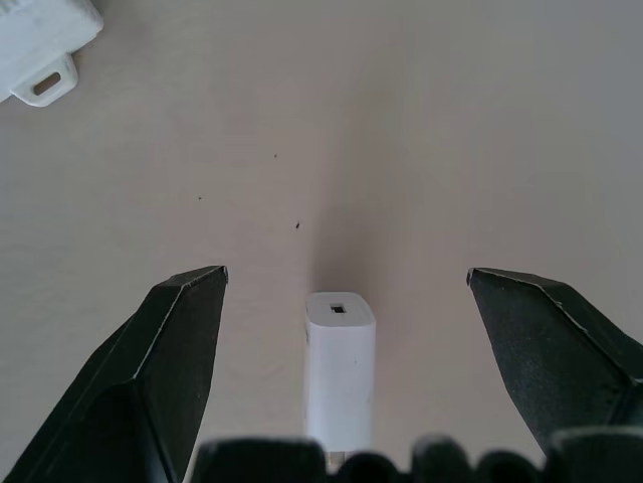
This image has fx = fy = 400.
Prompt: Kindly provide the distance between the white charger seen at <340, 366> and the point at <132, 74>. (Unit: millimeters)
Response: 127 mm

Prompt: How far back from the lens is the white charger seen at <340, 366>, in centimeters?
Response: 13.6 cm

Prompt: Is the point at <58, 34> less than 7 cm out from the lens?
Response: no

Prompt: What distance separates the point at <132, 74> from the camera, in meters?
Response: 0.142 m

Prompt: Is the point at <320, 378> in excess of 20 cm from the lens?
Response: no

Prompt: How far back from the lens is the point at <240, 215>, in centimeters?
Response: 15.9 cm

